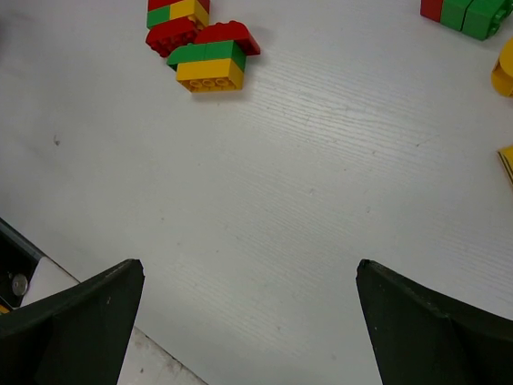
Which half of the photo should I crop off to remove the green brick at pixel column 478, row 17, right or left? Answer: right
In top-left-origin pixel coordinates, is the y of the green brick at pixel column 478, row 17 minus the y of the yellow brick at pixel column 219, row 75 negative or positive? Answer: negative
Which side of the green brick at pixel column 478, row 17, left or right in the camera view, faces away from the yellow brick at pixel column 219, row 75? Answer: right
